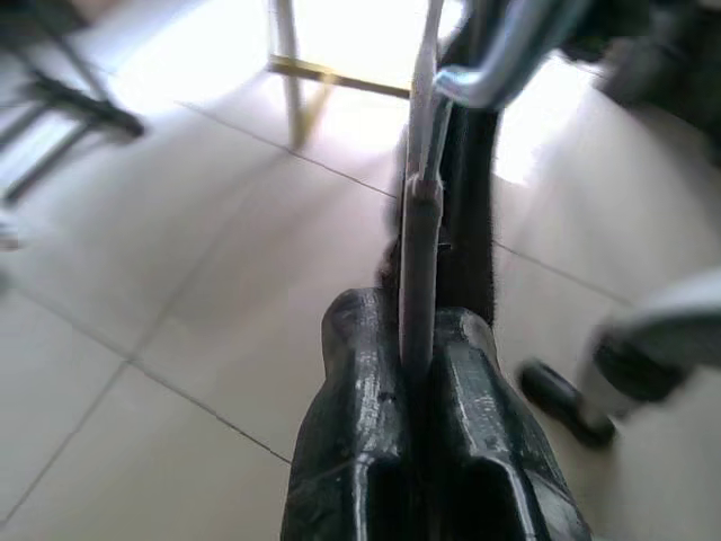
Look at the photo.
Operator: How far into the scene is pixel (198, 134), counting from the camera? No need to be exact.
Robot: 103 cm or so.
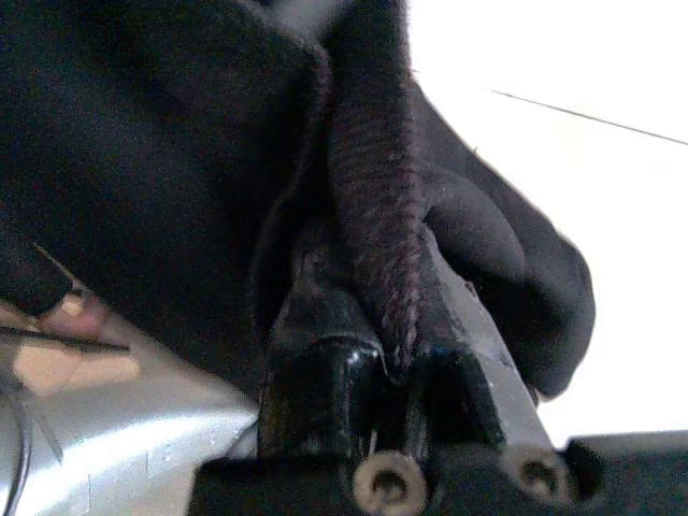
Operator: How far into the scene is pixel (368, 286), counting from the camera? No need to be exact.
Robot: 6 cm or so.
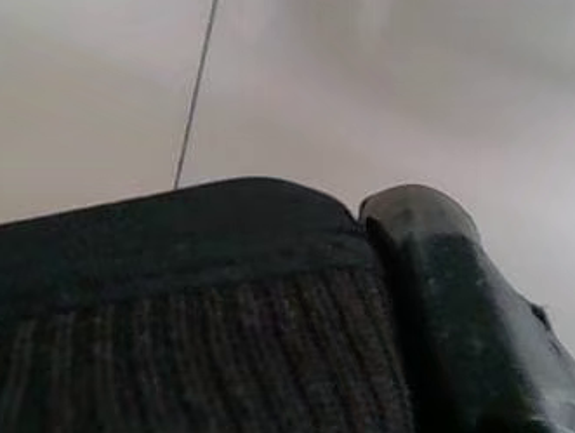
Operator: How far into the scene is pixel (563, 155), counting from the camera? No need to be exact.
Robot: 64 cm or so.
